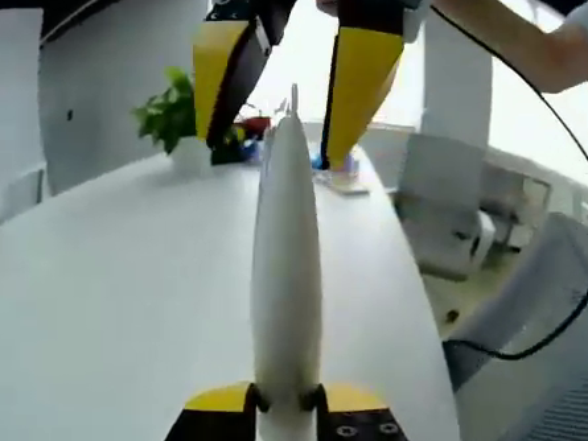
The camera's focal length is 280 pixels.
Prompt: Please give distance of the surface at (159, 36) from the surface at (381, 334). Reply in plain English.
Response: About 108.3 inches.

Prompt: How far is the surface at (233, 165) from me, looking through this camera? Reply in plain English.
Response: It's 38.4 inches away.

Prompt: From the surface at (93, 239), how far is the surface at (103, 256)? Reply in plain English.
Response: I'd say 3.7 inches.

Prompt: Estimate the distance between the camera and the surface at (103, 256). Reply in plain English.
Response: Looks like 14.1 inches.

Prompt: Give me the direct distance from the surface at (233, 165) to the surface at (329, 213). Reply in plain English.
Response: It's about 21.9 inches.

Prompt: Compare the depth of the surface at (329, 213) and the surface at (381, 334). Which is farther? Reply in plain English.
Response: Looks like the surface at (329, 213).

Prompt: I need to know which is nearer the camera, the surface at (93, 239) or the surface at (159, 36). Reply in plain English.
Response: The surface at (93, 239) is closest.

